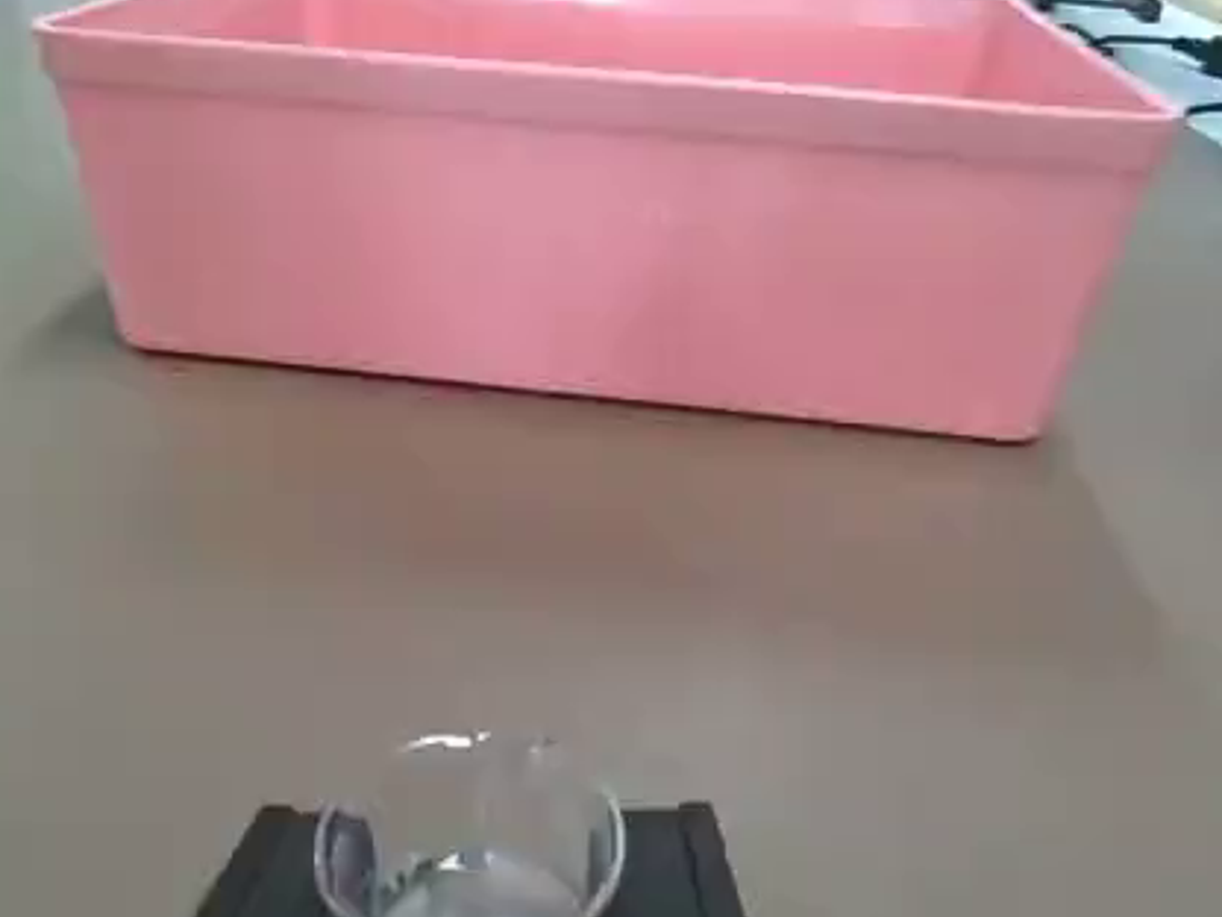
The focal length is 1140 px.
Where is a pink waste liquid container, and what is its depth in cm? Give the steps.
Position in the image: (594, 186)
Opposite edges: (67, 120), (1125, 229)
Span in pixels = √((1125 − 67)² + (229 − 120)²) = 1064 px
Physical span ≈ 29.9 cm
Depth = focal length × physical span ÷ span in pixels = 1140 × 29.9 ÷ 1064 = 32.0 cm
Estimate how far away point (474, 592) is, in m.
0.27
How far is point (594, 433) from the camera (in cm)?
34.4
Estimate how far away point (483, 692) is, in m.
0.24
